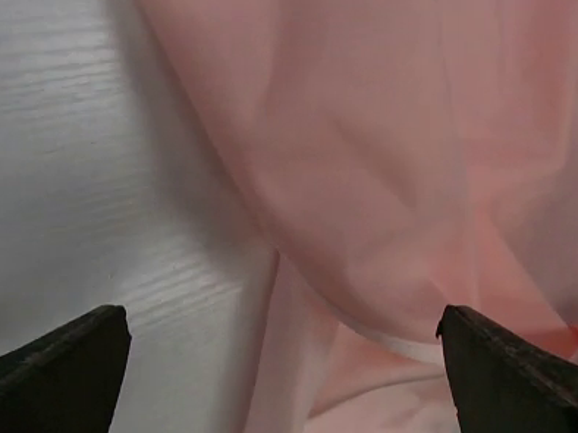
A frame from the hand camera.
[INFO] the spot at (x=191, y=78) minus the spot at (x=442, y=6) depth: -7.0 cm.
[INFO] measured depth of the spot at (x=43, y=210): 18.1 cm.
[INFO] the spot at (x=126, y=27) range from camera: 18.8 cm.
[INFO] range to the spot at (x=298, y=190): 18.5 cm.
